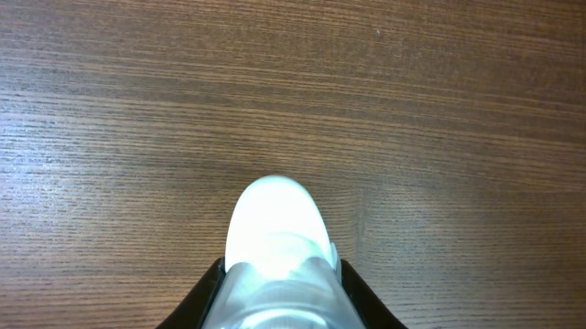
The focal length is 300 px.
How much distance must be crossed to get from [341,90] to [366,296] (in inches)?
5.79

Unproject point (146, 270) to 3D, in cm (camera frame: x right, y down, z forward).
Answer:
(-8.2, 6.1, 16.7)

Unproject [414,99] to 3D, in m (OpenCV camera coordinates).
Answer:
(0.083, -0.043, 0.199)

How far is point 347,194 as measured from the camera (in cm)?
18.8

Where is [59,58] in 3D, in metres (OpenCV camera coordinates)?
(-0.131, -0.060, 0.167)

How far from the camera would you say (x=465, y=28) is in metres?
0.21

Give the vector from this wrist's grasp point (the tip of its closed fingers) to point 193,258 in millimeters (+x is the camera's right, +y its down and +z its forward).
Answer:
(-56, 20, 77)

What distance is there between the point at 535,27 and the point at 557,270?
0.18m

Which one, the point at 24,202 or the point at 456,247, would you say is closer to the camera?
the point at 24,202

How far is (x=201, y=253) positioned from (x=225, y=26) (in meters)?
0.14

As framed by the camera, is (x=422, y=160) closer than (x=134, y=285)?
No

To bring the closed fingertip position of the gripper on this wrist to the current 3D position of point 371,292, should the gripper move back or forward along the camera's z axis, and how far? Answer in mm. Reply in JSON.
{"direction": "back", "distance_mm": 27}

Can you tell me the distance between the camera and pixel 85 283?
16.2 centimetres

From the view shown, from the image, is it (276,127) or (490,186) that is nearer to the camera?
(276,127)

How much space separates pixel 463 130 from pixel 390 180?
6.5 cm

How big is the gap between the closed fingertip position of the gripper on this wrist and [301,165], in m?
0.10

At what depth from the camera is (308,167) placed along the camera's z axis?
0.607ft

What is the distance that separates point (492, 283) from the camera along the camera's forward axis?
0.654 ft

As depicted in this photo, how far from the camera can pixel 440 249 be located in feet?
0.64

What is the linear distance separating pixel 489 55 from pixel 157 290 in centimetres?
26.7

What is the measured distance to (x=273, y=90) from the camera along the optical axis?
0.18 m

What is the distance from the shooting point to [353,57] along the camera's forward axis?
19.4 cm

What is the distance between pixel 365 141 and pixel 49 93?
187 millimetres

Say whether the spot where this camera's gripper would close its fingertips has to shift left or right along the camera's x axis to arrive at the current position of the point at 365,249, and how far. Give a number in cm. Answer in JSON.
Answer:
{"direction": "right", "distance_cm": 4.8}

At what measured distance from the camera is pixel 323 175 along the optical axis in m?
0.19
